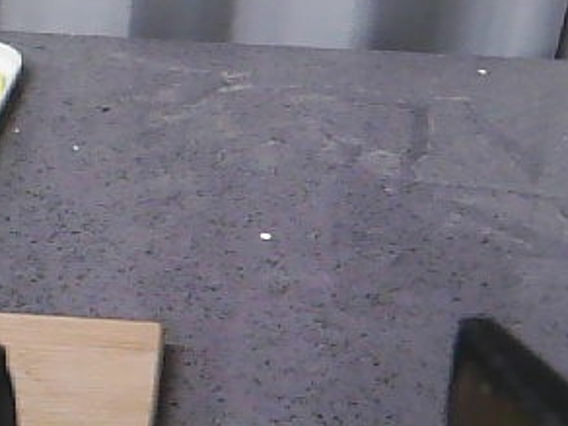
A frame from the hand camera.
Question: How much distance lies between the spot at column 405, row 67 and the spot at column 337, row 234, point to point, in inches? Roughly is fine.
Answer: roughly 9 inches

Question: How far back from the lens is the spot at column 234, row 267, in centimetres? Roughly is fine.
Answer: roughly 48 centimetres

